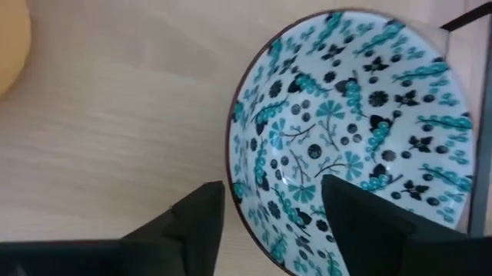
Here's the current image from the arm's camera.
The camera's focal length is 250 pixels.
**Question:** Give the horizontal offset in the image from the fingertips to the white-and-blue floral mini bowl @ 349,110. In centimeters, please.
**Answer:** About 5.1 centimeters to the right, I think.

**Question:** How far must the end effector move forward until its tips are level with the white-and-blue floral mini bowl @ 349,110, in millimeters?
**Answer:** Around 52 millimeters to go.

